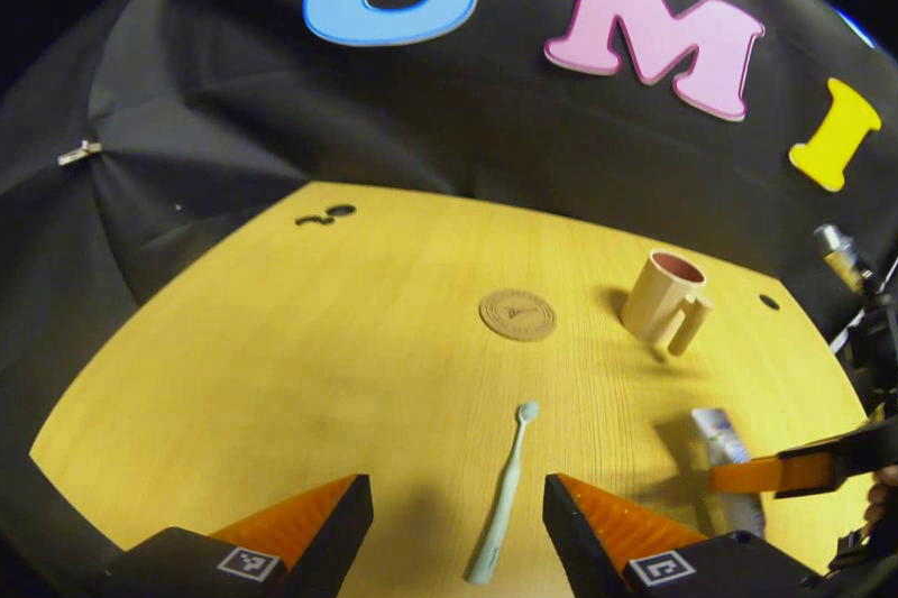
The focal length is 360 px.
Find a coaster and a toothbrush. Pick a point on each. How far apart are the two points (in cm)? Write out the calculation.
Coaster: at (516, 314), depth ~ 41.5 cm
Toothbrush: at (509, 485), depth ~ 24.1 cm
Offset in the image plane ~ 15.0 cm
Depth offset = 41.5 - 24.1 = 17.4 cm
Distance = sqrt(offset in the image plane**2 + depth offset**2) = sqrt(15.0**2 + 17.4**2) = 23.0 cm
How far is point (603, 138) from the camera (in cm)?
50.2
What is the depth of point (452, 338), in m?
0.372
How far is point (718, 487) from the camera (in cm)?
21.3
